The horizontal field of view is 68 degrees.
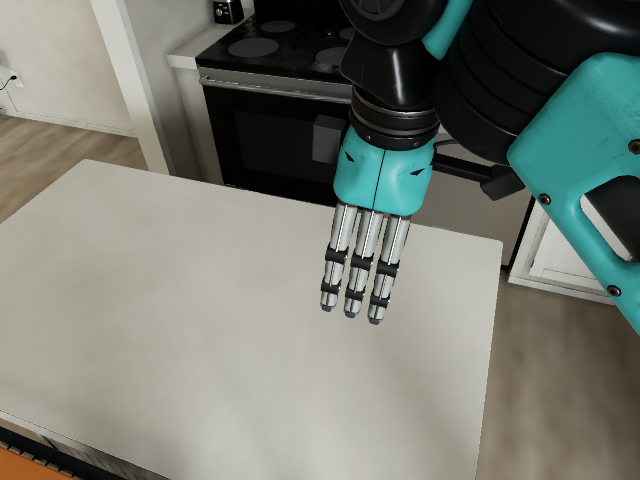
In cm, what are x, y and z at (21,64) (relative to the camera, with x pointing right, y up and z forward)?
(-203.9, 119.9, 321.1)

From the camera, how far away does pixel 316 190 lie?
7.167 ft

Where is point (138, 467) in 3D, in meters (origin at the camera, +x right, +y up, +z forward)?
(-0.288, -0.361, 0.747)

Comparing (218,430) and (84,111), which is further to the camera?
(84,111)

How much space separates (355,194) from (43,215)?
1.16 metres

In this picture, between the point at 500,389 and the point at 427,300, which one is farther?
the point at 500,389

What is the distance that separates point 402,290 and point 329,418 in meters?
0.32

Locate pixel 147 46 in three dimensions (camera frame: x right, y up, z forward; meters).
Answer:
(-0.686, 0.769, 1.868)

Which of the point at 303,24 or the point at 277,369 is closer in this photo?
the point at 277,369

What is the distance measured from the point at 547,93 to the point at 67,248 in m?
1.16

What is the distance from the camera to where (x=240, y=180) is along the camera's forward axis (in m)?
2.31

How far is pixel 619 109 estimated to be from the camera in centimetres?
17.1

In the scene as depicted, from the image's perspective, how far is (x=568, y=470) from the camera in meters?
1.57

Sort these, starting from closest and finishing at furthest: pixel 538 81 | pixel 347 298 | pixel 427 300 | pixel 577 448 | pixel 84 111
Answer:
pixel 538 81 < pixel 347 298 < pixel 427 300 < pixel 577 448 < pixel 84 111

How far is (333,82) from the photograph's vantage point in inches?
70.72

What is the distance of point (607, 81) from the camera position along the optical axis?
0.559 feet

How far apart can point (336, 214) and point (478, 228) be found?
1810 mm

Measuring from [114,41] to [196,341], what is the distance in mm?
1393

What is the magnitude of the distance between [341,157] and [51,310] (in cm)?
89.6

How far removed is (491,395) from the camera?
5.838 feet

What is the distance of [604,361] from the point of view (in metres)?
1.87

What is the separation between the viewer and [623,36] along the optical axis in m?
0.17

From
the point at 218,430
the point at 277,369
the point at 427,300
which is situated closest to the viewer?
the point at 218,430
